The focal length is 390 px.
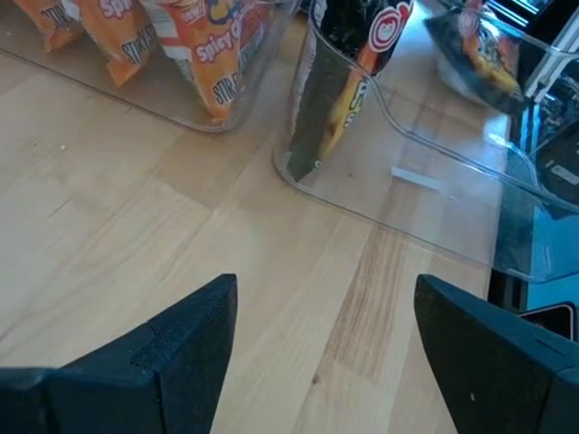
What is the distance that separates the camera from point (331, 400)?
20.3 cm

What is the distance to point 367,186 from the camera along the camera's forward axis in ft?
0.945

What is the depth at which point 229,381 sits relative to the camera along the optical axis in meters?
0.192

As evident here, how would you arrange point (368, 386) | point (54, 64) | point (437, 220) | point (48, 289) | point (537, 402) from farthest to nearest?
point (437, 220), point (54, 64), point (368, 386), point (48, 289), point (537, 402)

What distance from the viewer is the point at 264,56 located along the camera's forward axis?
301 mm

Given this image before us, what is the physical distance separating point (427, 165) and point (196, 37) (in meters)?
0.204

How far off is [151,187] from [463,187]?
245mm

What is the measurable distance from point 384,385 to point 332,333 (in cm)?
4.0

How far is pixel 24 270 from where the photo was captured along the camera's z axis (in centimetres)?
18.6

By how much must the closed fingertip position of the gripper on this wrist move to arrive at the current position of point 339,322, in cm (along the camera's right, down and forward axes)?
(1.9, 4.1, 11.8)

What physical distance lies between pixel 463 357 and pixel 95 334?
16.6 cm

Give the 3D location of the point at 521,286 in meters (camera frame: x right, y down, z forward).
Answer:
(0.172, 0.052, 0.288)

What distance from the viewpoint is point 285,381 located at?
200mm

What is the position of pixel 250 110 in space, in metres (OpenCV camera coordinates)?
(-0.029, -0.078, 0.285)

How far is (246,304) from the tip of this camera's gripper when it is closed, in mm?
114

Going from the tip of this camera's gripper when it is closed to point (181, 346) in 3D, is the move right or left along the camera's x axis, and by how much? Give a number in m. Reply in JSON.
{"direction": "left", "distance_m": 0.028}

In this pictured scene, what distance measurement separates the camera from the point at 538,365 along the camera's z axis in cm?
6.0

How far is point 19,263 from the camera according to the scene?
0.613 ft

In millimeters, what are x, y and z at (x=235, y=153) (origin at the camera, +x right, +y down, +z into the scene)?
(-36, -43, 264)

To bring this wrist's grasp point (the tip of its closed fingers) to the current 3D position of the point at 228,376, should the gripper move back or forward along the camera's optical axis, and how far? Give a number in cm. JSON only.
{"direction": "forward", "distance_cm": 8.3}

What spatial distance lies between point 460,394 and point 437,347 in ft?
0.039

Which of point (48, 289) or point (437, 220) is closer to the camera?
point (48, 289)

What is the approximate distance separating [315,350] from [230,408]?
2.13 inches

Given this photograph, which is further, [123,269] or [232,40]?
[232,40]

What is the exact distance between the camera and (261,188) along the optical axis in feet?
0.841

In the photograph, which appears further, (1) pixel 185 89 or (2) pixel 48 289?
(1) pixel 185 89

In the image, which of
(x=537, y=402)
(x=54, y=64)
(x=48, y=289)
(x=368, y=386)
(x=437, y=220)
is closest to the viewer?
(x=537, y=402)
